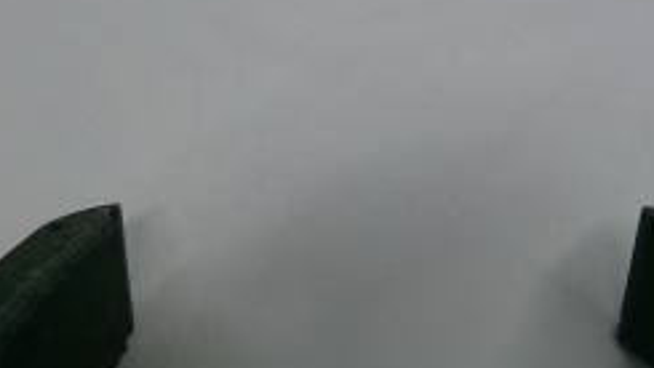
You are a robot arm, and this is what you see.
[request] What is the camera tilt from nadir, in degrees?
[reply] ~28°
